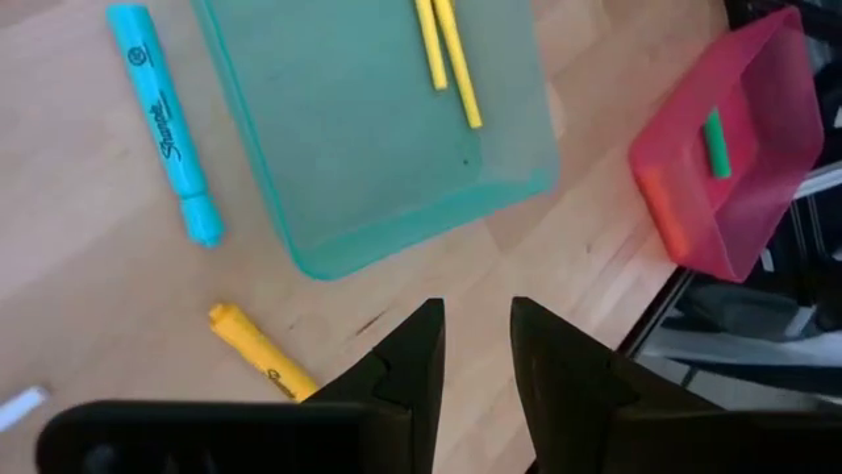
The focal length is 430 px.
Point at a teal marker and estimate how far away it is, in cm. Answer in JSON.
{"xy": [169, 125], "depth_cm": 22.2}
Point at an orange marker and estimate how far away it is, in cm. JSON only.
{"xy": [259, 354], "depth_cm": 25.8}
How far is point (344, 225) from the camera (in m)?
0.29
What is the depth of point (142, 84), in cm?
21.5
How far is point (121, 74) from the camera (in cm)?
21.9
